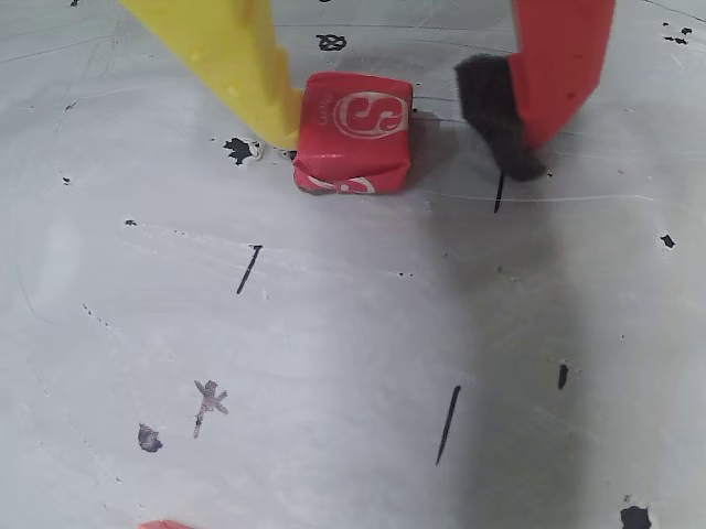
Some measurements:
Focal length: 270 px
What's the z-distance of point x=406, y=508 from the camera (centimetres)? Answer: Approx. 9.1 centimetres.
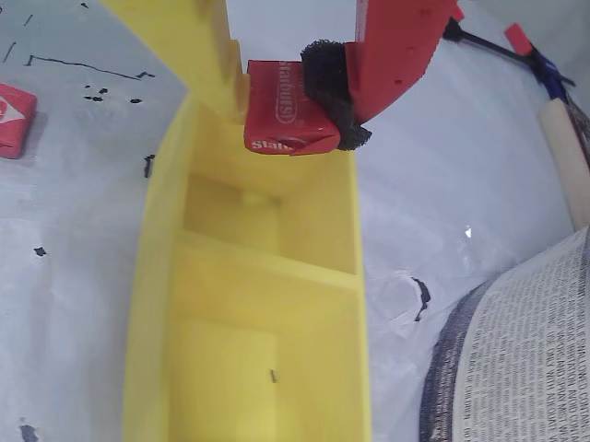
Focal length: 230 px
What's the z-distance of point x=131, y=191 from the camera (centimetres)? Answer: Approx. 14.9 centimetres.
